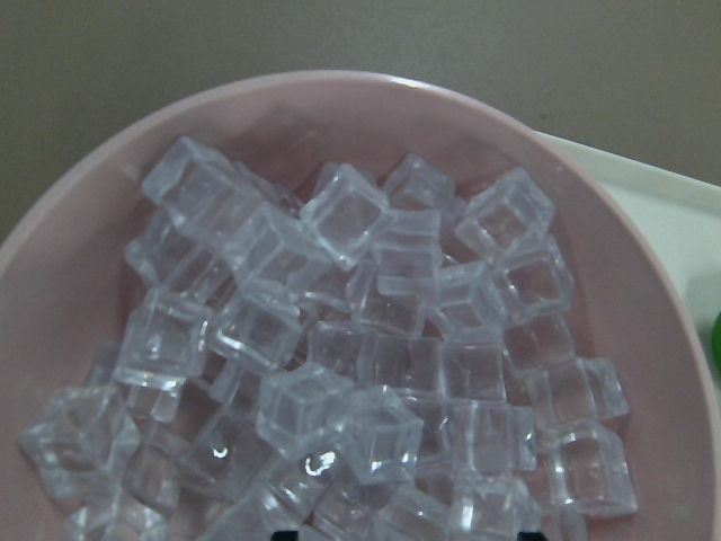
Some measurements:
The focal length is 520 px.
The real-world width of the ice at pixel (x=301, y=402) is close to 0.027 metres.
